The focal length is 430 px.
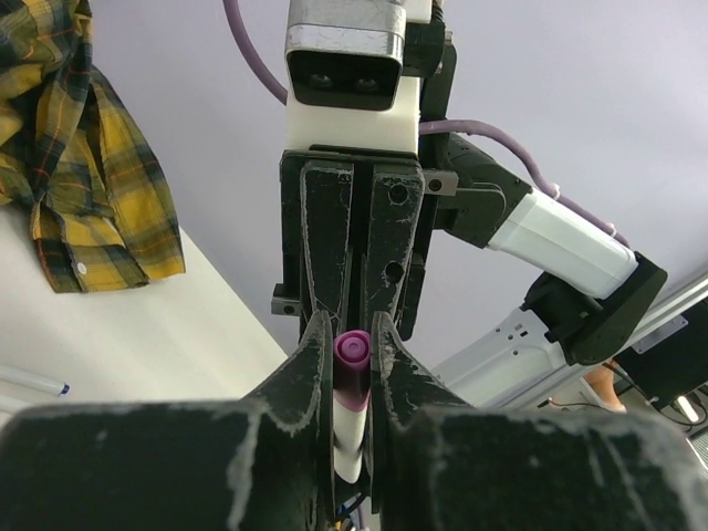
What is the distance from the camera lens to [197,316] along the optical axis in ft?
1.872

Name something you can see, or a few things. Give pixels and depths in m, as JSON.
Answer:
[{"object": "purple cap", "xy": [352, 365], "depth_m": 0.121}]

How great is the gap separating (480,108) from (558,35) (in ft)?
0.543

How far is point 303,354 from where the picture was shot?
10.4cm

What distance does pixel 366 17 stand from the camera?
0.147 metres

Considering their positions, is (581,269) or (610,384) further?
(610,384)

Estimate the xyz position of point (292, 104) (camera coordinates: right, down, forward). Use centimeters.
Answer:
(-2.9, -6.8, 18.2)

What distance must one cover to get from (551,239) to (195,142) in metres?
0.617

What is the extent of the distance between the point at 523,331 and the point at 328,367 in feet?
1.345

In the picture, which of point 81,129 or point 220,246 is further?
point 220,246

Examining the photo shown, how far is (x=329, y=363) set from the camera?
99 millimetres

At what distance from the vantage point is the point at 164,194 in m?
0.548

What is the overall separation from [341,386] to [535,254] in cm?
27.6

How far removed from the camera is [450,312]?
80.3 centimetres

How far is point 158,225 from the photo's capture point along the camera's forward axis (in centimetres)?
53.7

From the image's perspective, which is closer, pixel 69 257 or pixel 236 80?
pixel 69 257

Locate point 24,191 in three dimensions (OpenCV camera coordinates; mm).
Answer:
(-299, -65, 380)

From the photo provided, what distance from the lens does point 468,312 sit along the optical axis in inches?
31.59
